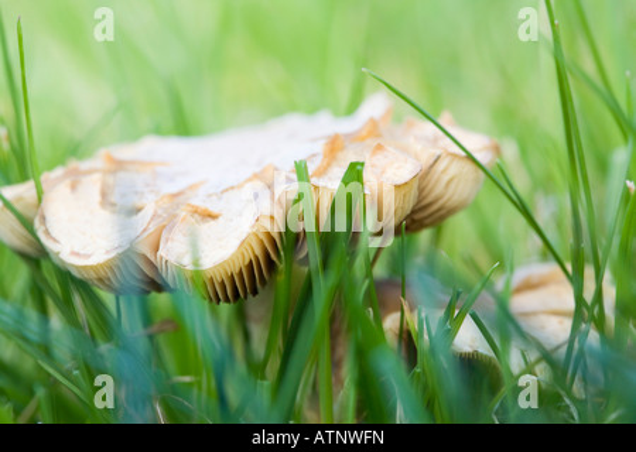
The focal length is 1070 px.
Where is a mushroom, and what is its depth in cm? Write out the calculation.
Location: (525, 305)
Edge pixels: (383, 325), (612, 308)
Span in pixels = √((612 - 383)² + (325 - 308)²) = 230 px
Actual span ≈ 4.0 cm
Distance = focal length × actual span / span in pixels = 1070 × 4.0 / 230 = 18.6 cm
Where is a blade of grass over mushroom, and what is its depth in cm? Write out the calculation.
Location: (315, 291)
Edge pixels: (304, 161), (330, 421)
Span in pixels = √((330 - 304)² + (421 - 161)²) = 261 px
Actual span ≈ 3.8 cm
Distance = focal length × actual span / span in pixels = 1070 × 3.8 / 261 = 15.6 cm
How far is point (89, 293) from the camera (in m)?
0.173
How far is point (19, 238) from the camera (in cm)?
17.8
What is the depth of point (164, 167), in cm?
18.4
